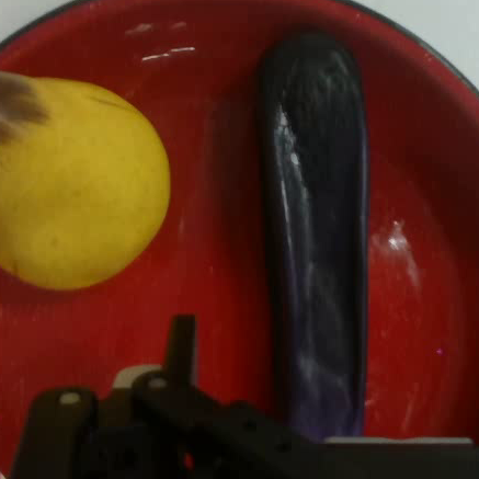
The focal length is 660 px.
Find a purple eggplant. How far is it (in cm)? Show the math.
Position in the image: (316, 227)
Edges: (266, 237), (366, 231)
Size in pixels = √((366 - 266)² + (237 - 231)²) = 100 px
Actual size ≈ 3.5 cm
Distance from the camera = focal length · actual size / size in pixels = 660 · 3.5 / 100 = 23.1 cm
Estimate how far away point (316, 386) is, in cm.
23.1
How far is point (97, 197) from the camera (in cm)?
21.0
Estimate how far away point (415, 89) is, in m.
0.24
